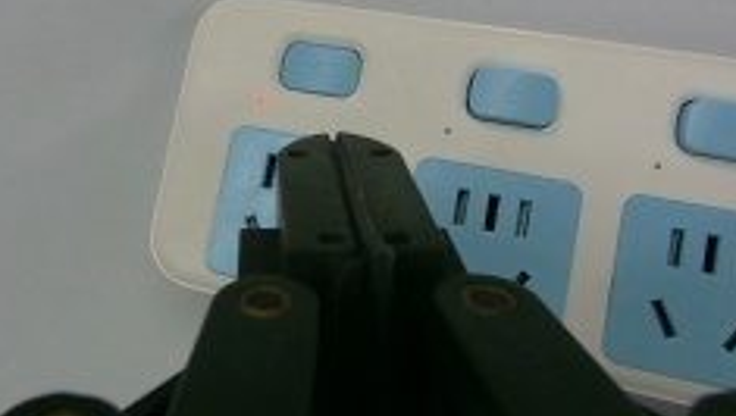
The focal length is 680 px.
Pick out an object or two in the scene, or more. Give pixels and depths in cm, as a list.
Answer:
- switch (317,67): 15.2 cm
- white plastic power strip (555,223): 14.6 cm

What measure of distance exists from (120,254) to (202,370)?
5.27 inches

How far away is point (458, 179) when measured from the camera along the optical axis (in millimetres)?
148

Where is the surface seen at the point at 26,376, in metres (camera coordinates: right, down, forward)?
(-0.096, 0.048, 0.184)

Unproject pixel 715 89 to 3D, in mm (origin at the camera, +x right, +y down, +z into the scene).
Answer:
(70, -24, 146)

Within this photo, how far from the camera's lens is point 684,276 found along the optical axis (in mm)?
144

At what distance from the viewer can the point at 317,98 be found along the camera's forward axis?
5.97 inches

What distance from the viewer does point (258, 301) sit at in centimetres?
7.5

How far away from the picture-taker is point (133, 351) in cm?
18.2

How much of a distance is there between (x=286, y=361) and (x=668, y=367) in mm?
104

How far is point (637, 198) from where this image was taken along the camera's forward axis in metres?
0.145

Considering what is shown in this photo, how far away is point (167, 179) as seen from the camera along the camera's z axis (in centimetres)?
15.4

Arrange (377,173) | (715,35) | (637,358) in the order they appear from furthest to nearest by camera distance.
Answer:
(715,35) → (637,358) → (377,173)

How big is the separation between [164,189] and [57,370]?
6.9cm

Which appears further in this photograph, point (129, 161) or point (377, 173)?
point (129, 161)

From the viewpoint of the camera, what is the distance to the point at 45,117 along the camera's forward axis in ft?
0.619

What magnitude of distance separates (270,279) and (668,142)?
0.101 meters

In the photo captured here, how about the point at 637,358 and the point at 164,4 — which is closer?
the point at 637,358
